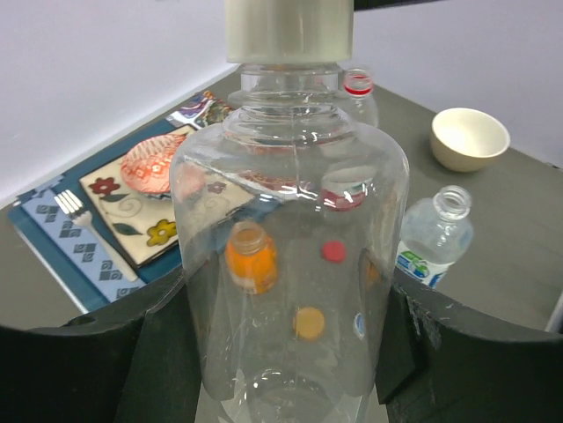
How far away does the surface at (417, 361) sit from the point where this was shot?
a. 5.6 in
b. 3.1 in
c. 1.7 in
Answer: b
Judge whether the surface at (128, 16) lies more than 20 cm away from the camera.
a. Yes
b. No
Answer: a
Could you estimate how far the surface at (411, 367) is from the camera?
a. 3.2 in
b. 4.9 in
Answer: a
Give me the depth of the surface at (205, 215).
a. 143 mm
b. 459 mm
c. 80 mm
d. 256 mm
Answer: c
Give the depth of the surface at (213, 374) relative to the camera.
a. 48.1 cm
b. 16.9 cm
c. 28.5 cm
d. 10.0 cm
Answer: d
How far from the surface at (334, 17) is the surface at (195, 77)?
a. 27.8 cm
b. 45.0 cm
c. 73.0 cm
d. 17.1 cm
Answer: c
